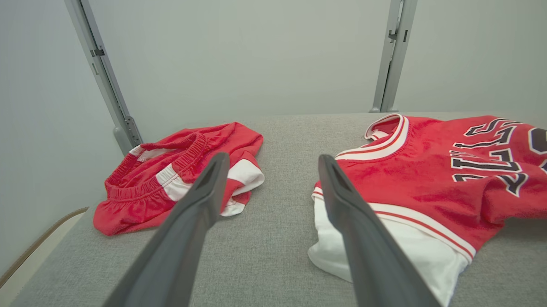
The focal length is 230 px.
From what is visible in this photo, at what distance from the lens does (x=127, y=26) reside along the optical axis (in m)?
0.711

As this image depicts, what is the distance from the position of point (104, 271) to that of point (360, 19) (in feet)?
2.783

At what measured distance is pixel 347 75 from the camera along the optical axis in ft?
2.585

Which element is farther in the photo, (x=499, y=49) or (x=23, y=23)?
(x=499, y=49)

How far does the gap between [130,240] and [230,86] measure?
0.670 metres

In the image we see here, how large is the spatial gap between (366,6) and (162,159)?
73.6 cm

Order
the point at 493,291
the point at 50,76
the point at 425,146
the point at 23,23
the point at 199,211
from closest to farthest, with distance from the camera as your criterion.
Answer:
the point at 199,211
the point at 493,291
the point at 425,146
the point at 23,23
the point at 50,76

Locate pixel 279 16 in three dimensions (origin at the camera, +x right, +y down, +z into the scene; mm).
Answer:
(19, -432, 696)

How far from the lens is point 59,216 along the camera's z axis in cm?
54.2

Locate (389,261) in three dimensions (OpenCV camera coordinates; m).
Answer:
(0.031, 0.029, 0.060)

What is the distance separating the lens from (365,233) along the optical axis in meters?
0.070

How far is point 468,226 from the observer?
21.6cm

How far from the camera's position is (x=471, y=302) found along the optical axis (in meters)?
0.181

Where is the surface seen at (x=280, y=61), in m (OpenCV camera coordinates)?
(0.025, -0.316, 0.767)

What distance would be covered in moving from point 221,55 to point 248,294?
745 millimetres

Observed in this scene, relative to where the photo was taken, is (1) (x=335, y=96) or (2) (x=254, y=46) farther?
(1) (x=335, y=96)

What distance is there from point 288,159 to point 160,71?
693mm

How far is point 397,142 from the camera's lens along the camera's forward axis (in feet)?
1.012

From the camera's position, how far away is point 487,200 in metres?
0.213

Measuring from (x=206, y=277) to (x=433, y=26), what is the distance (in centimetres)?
91.3

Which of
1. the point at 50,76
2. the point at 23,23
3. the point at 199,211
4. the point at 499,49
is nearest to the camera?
the point at 199,211

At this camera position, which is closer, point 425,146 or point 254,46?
point 425,146

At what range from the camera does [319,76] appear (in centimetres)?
79.1
